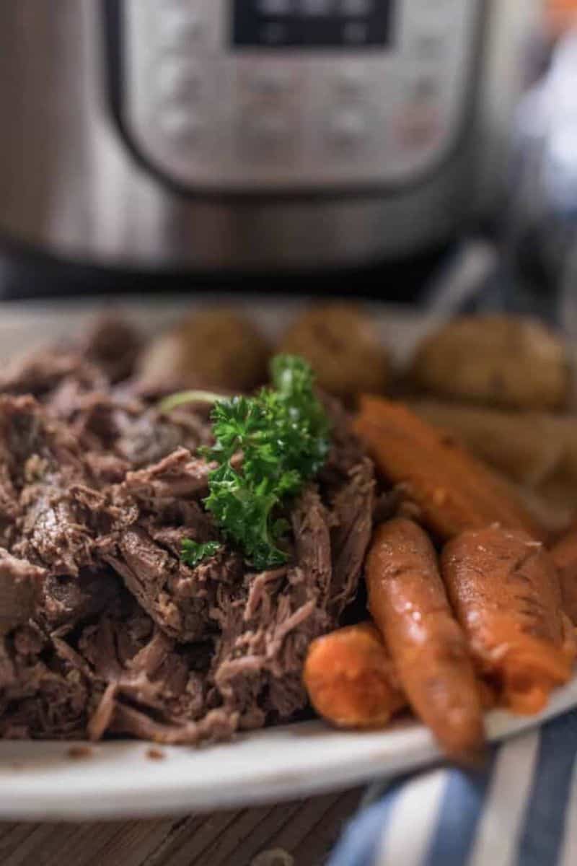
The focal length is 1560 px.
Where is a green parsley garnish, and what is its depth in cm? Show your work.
Location: (265, 457)
Edges: (247, 559), (292, 356)
Size in pixels = √((292 - 247)² + (559 - 356)²) = 208 px
Actual size ≈ 7.1 cm
Distance from the camera = focal length · actual size / size in pixels = 1560 · 7.1 / 208 = 53.2 cm
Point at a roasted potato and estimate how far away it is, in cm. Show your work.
Location: (495, 364)
Edges: (415, 356), (567, 369)
Size in pixels = √((567 - 415)² + (369 - 356)²) = 153 px
Actual size ≈ 7.1 cm
Distance from the camera = focal length · actual size / size in pixels = 1560 · 7.1 / 153 = 72.4 cm
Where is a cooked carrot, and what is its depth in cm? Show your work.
Location: (423, 636)
Edges: (385, 523), (464, 757)
Size in pixels = √((464 - 385)² + (757 - 523)²) = 247 px
Actual size ≈ 7.8 cm
Distance from the camera = focal length · actual size / size in pixels = 1560 · 7.8 / 247 = 49.3 cm
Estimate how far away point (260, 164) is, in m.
0.74
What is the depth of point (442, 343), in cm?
72.9
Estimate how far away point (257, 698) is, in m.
0.51
